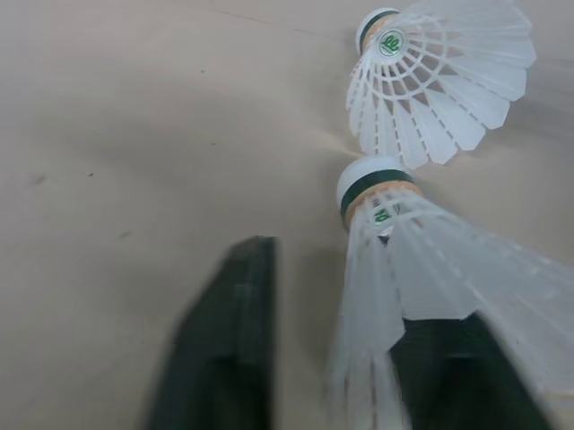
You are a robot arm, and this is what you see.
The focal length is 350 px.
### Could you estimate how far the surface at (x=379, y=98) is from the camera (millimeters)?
Depth: 139 mm.

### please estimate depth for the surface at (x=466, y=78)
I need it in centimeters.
That's 14 cm.

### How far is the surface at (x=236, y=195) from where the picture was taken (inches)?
5 in, roughly.

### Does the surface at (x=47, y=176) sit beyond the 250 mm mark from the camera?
No.

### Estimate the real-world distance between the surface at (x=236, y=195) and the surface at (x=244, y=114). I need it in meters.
0.04 m or so.

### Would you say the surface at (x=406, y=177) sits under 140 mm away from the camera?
Yes.

